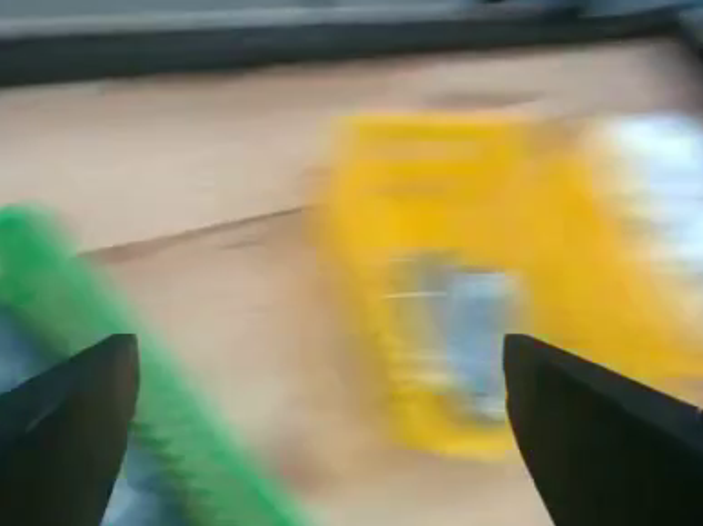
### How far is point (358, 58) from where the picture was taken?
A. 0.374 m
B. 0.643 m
A

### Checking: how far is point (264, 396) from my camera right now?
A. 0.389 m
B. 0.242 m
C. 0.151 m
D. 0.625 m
B

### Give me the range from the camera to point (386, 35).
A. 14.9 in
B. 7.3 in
A

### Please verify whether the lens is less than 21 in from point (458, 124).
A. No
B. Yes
B

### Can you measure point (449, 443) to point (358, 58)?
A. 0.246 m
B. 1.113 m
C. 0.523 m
A

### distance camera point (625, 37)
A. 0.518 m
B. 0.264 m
A

